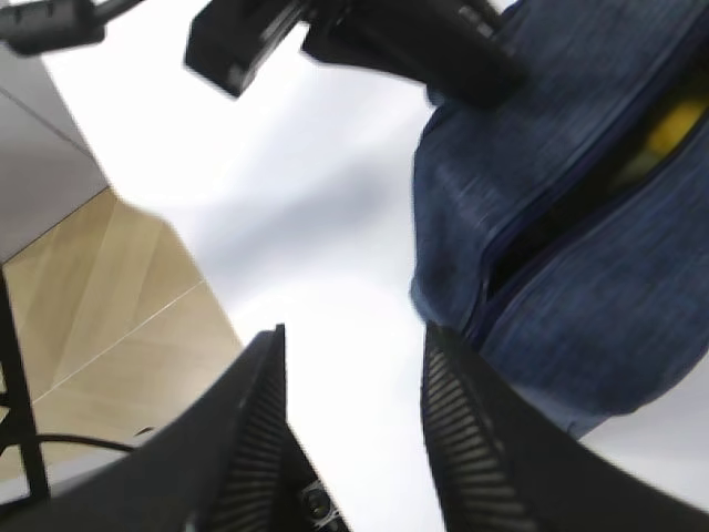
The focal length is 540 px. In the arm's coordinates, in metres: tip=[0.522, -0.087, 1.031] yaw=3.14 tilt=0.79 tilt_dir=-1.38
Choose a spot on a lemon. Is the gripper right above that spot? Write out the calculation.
Lemon: at (676, 126)
Spot straight below the gripper: (415, 409)
Gap right in the picture: about 0.092 m
Gap up in the picture: about 0.069 m
Picture right, in the arm's axes = (cos(yaw), sin(yaw)) = (cos(3.14), sin(3.14)) = (-1.000, 0.002)
Picture up, in the arm's axes = (-sin(yaw), cos(yaw)) = (-0.002, -1.000)
Move = gap right * picture right + gap up * picture up = 0.092 * (-1.000, 0.002) + 0.069 * (-0.002, -1.000) = (-0.092, -0.069) m
Target = tip + move = (0.522, -0.087) + (-0.092, -0.069) = (0.430, -0.156) m
Distance to move = sqrt((-0.092)^2 + (-0.069)^2) = 0.115 m
Lined up (within 0.02 m)? 0.115 >= 0.02, so no
